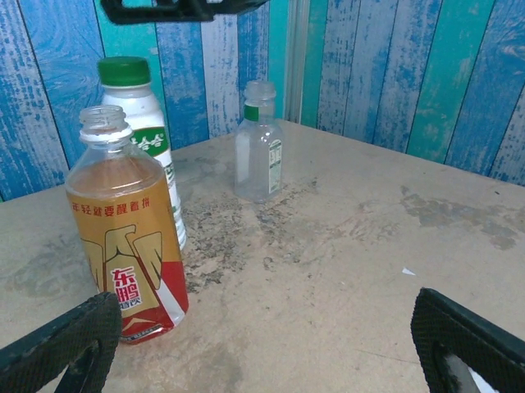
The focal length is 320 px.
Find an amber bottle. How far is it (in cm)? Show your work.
Position in the image: (124, 237)
Edges: (80, 236), (171, 207)
Apparent size = sqrt((171 - 80)**2 + (236 - 207)**2) = 96 px
Physical size ~ 6.2 cm
Depth = focal length * physical size / apparent size = 320 * 6.2 / 96 = 20.7 cm
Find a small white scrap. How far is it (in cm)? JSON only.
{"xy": [408, 271], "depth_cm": 34.5}
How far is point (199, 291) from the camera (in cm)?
31.2
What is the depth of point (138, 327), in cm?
24.9
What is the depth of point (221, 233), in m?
0.40
